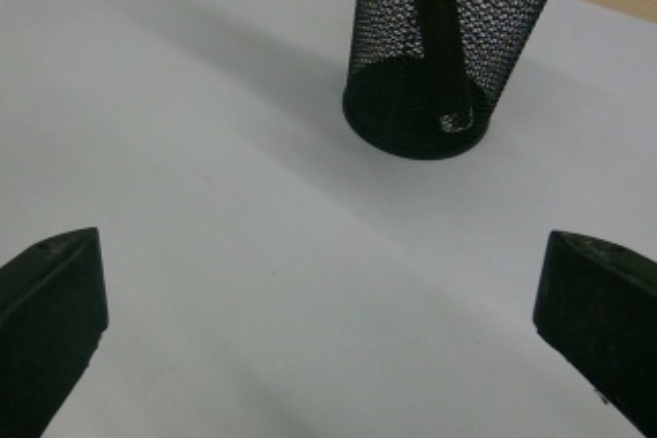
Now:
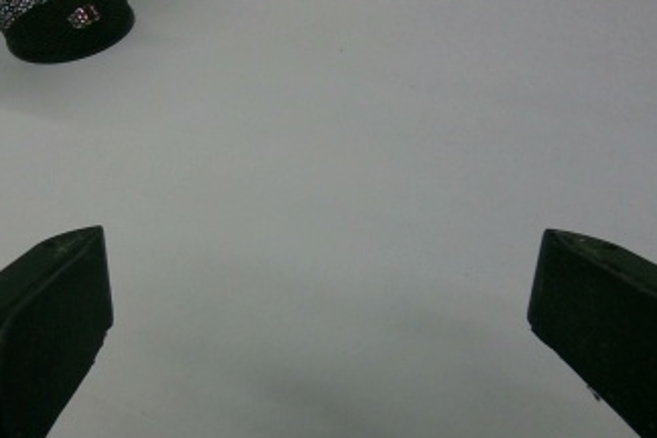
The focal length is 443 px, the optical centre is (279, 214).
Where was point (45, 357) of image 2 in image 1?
on the gripper
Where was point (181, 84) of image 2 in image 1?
hidden
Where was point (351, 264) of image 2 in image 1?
out of view
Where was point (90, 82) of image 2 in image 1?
[448, 205]
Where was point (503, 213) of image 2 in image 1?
out of view
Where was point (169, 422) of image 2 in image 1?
out of view
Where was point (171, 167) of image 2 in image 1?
[575, 402]
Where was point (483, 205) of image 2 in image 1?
out of view
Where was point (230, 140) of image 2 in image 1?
hidden
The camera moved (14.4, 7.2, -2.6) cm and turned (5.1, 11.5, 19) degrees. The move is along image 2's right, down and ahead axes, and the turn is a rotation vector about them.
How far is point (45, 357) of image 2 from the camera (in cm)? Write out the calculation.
Match in image 1: it moves with the camera, so can't triangulate
Depth by eye ≈ 6.6 cm
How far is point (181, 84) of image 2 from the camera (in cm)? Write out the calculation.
Match in image 1: hidden, so can't triangulate
Depth by eye ≈ 24.4 cm
